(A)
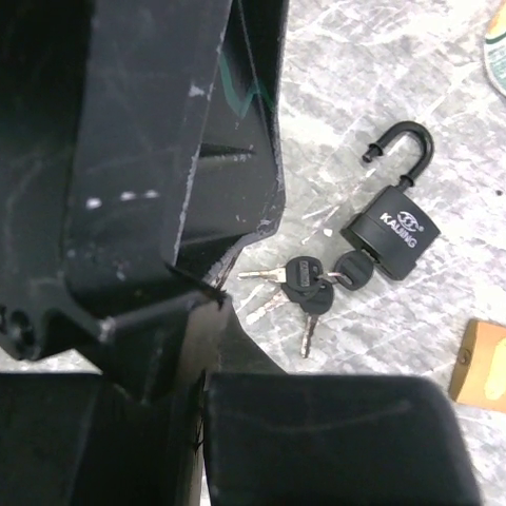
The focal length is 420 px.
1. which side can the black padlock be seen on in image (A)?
right
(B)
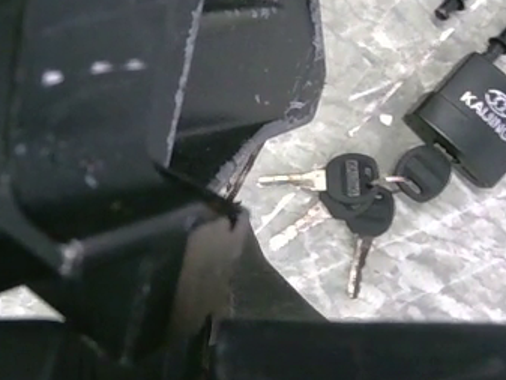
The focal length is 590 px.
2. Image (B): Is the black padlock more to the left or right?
right
